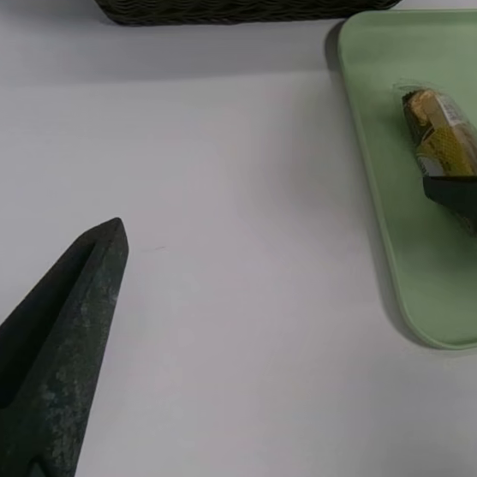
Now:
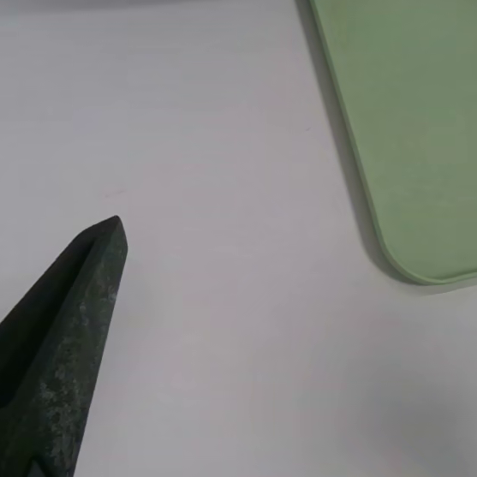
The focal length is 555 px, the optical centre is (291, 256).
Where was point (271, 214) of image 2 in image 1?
[299, 274]
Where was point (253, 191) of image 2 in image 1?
[284, 252]
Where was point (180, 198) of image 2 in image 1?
[215, 255]
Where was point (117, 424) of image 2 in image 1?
[146, 465]
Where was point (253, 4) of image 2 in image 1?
[292, 79]
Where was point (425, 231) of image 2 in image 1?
[443, 297]
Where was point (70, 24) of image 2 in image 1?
[126, 92]
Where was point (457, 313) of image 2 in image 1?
[471, 378]
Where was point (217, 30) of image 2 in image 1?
[257, 101]
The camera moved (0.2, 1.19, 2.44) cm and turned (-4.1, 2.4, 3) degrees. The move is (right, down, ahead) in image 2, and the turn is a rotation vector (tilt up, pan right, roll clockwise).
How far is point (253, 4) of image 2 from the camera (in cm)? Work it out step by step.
In image 1: (292, 79)
Lens distortion: small
Without the rotation = (292, 79) rotated by (4.1, -2.4, -3) degrees = (258, 35)
Disparity in y = 35 − 4 = 31 px
Pixels from centre = 35 − 256 = -221 px
Depth = (focal length × move down − pixels from centre × move ahead) / disparity = (555 × 1.19 − (-221) × 2.44) / 31 = (660.45 − (-539.24)) / 31 = 1199.69 / 31 = 38.7 cm
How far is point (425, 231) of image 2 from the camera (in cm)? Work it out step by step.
In image 1: (443, 297)
Lens distortion: small
Without the rotation = (443, 297) rotated by (4.1, -2.4, -3) degrees = (419, 250)
Disparity in y = 250 − 231 = 19 px
Pixels from centre = 250 − 256 = -6 px
Depth = (focal length × move down − pixels from centre × move ahead) / disparity = (555 × 1.19 − (-6) × 2.44) / 19 = (660.45 − (-14.64)) / 19 = 675.09 / 19 = 35.5 cm
